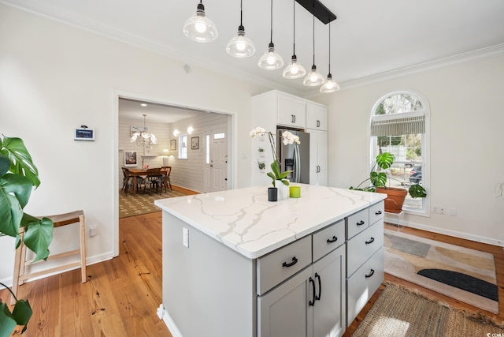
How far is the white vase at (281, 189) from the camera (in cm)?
186.1
